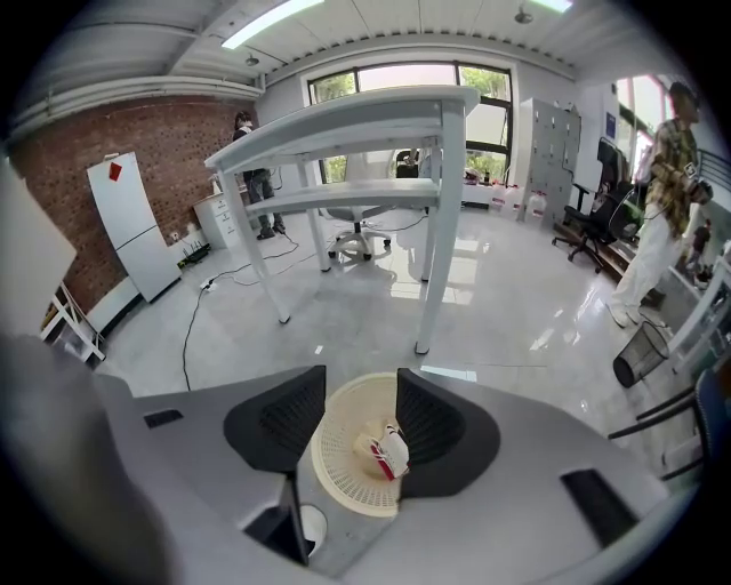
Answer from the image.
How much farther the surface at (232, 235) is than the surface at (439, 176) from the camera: one thousand four hundred sixty-seven millimetres.
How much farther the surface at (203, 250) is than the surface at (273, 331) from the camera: one thousand one hundred eighty-eight millimetres.
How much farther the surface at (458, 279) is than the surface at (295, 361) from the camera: three hundred forty-five millimetres.
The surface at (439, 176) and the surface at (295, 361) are one thousand two millimetres apart.
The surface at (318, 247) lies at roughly one thousand one hundred twenty-two millimetres from the camera.
